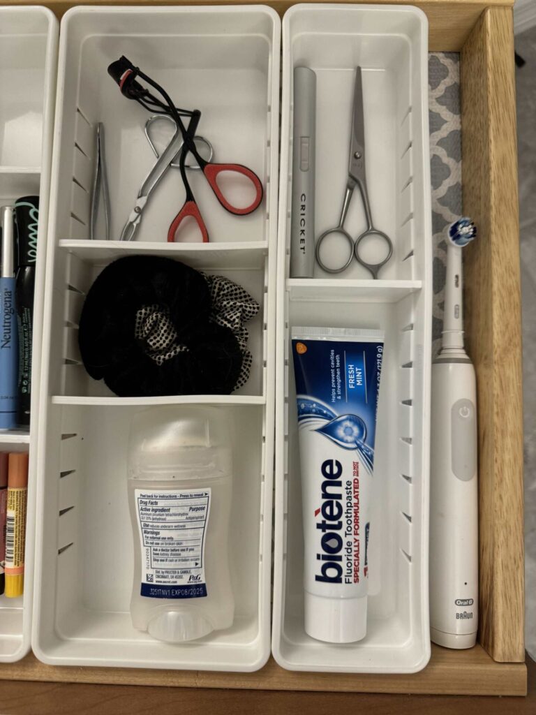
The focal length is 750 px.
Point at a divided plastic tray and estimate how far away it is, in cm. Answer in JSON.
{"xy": [98, 416], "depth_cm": 45.6}
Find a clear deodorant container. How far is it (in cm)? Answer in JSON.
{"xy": [181, 521], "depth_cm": 40.7}
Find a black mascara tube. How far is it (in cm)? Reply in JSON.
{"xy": [26, 295], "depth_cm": 43.1}
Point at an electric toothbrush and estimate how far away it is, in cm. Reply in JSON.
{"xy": [454, 468], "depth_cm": 41.7}
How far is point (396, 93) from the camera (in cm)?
46.4
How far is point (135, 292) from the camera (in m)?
0.430
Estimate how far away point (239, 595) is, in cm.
44.2
